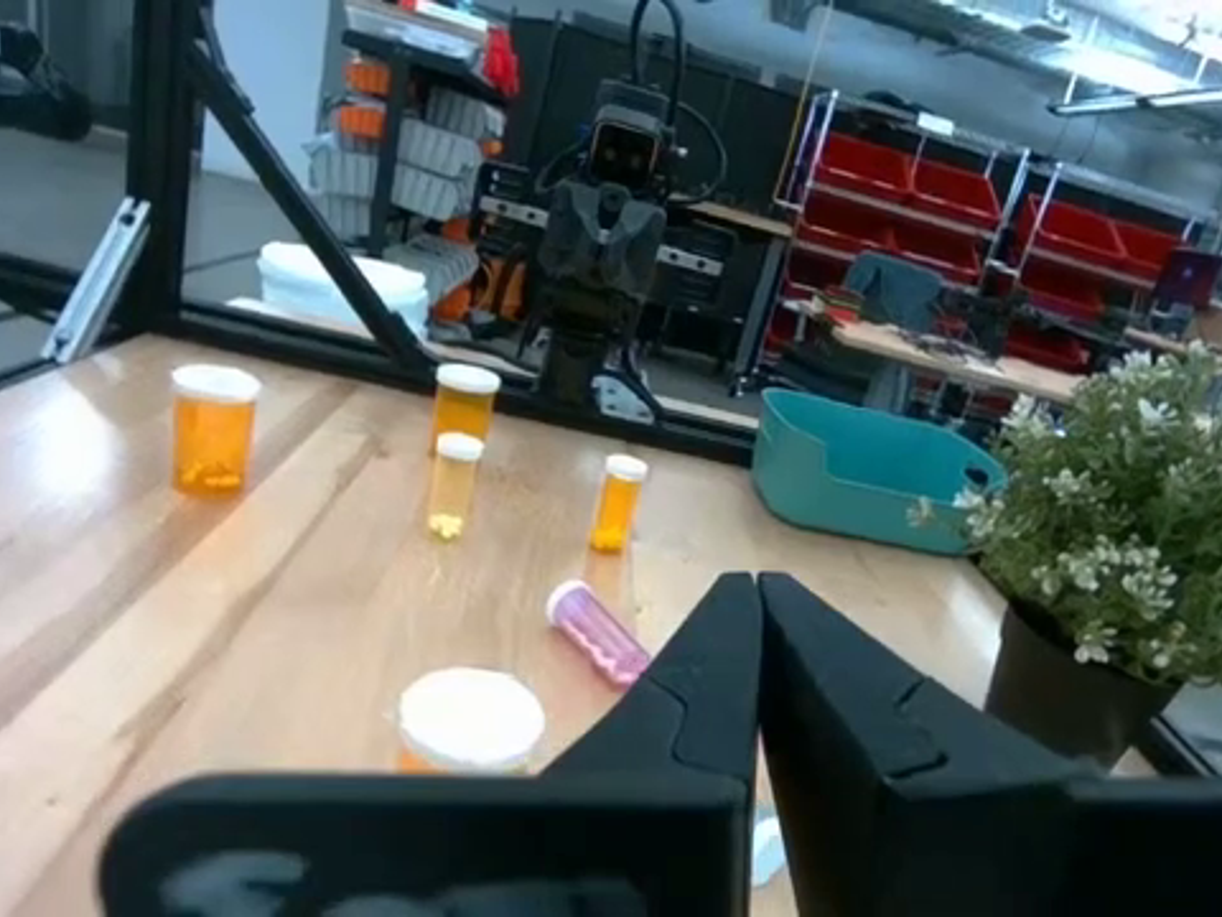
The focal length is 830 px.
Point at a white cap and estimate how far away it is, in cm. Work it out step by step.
Location: (472, 717)
Endpoints: (398, 720), (543, 720)
Size in the image = 543 - 398 = 145 px
Physical size: about 4.5 cm
Depth = focal length * physical size / size in the image = 830 * 4.5 / 145 = 25.8 cm
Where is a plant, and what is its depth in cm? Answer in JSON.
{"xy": [1172, 531], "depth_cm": 35.0}
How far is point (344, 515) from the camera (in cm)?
49.2
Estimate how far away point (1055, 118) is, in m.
4.686
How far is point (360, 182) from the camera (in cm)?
268.4
